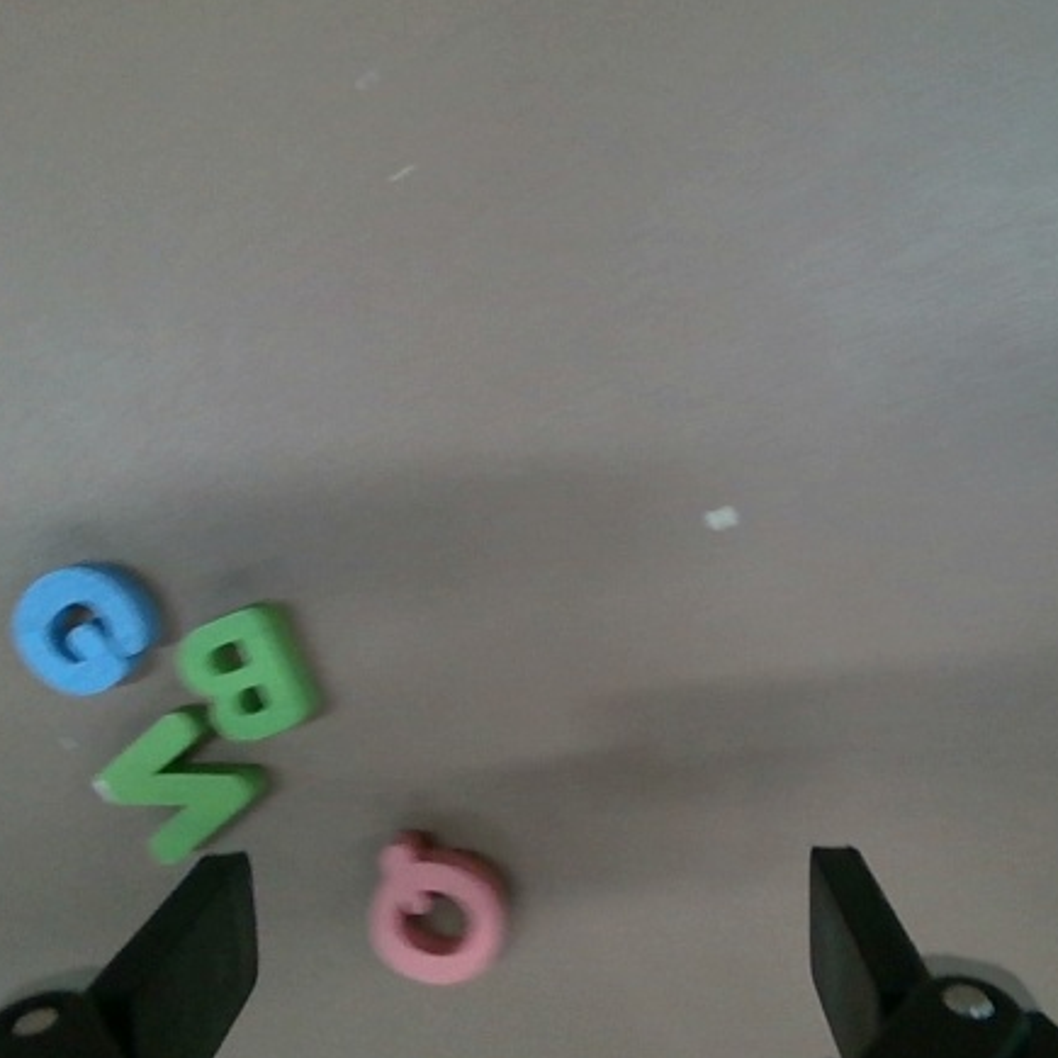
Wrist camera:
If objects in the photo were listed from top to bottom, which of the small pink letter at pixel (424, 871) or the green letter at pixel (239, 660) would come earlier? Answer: the green letter
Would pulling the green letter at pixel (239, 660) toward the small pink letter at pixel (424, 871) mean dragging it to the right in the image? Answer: yes
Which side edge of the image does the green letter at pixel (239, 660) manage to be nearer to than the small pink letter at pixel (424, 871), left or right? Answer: left
